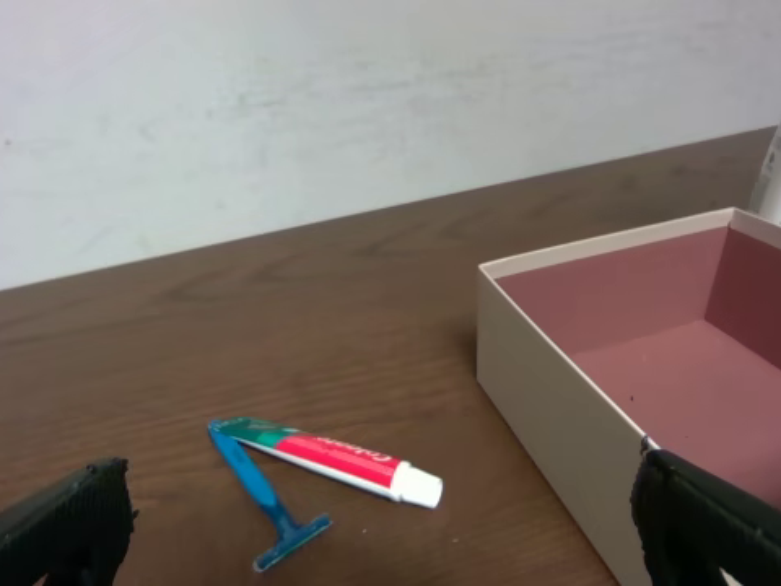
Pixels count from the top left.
### how far forward along the approach axis is the tube at [384, 474] relative to the finger tips
No need to be exact.
6 inches

